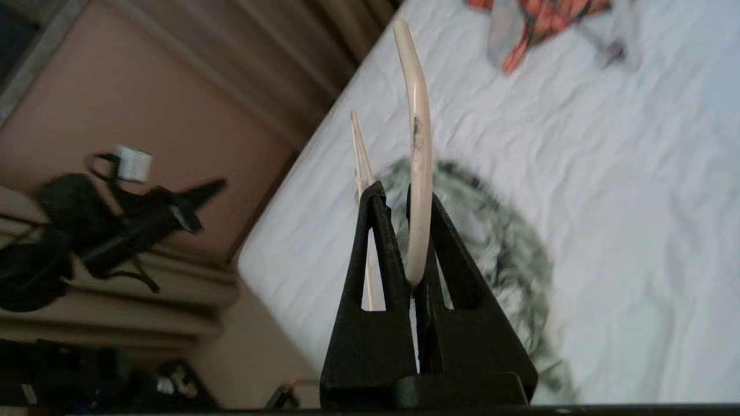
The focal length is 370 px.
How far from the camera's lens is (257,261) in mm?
1007

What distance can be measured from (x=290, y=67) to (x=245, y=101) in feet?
0.95

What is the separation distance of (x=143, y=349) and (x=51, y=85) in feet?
4.01

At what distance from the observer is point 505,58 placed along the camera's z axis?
0.84 m

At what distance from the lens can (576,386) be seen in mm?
567

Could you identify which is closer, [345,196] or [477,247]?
[477,247]

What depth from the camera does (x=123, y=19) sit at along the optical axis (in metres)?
1.30

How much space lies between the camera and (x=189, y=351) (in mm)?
1931

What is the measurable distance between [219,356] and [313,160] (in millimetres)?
1317

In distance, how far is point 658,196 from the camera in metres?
0.60

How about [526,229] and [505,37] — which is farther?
[505,37]

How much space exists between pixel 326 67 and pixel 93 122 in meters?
1.05

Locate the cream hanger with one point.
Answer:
[420, 145]

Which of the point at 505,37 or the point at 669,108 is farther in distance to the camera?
the point at 505,37

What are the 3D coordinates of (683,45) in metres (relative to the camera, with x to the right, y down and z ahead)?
(0.574, -0.303, 0.675)

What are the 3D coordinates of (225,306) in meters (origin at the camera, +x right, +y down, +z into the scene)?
(-0.750, 0.498, 1.898)

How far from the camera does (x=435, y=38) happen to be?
0.99 metres

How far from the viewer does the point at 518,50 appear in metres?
0.83
